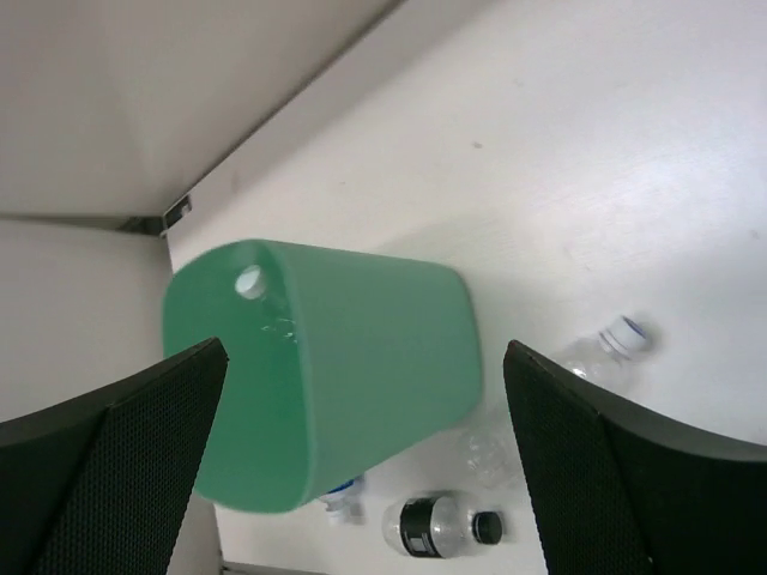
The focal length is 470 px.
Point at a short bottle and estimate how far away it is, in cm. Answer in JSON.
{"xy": [433, 527], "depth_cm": 49.6}
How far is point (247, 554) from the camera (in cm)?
82.3
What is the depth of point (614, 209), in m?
0.426
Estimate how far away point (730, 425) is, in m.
0.374
